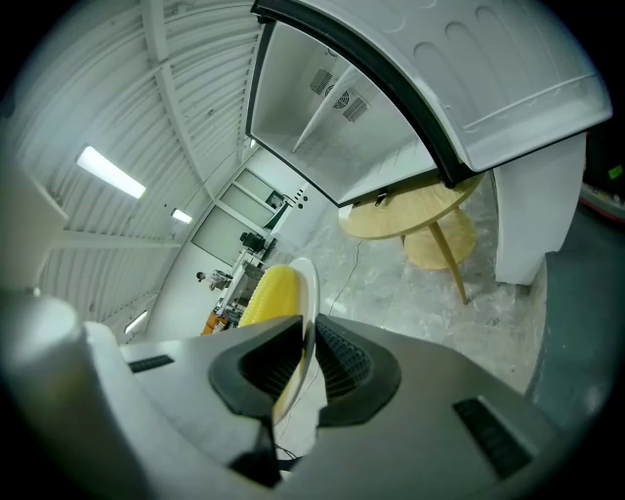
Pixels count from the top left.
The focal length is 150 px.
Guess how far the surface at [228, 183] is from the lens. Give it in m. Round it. 4.39
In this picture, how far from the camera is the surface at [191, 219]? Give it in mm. 3372
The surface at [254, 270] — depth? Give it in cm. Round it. 251
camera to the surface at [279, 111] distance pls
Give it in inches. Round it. 17
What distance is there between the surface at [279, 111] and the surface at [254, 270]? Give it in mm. 2461
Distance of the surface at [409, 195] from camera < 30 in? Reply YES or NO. YES.
